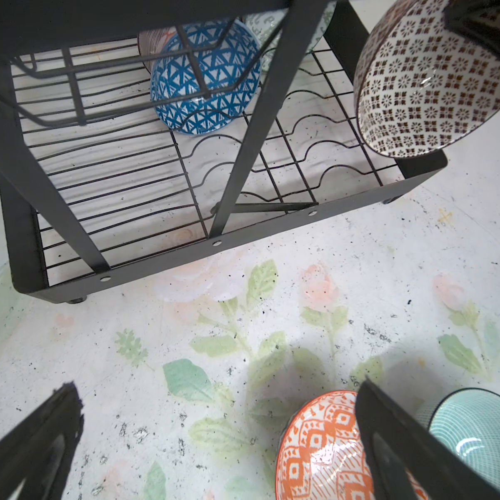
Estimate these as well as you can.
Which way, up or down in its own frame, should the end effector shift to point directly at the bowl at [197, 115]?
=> up
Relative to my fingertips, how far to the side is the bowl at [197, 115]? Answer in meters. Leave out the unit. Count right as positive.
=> -0.022
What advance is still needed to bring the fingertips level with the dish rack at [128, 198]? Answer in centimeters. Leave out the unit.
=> 23.0
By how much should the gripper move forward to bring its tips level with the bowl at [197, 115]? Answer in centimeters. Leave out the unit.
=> 29.5
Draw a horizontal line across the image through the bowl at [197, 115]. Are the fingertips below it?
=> yes
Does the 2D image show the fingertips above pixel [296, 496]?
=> yes
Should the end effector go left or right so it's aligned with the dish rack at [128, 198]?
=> left
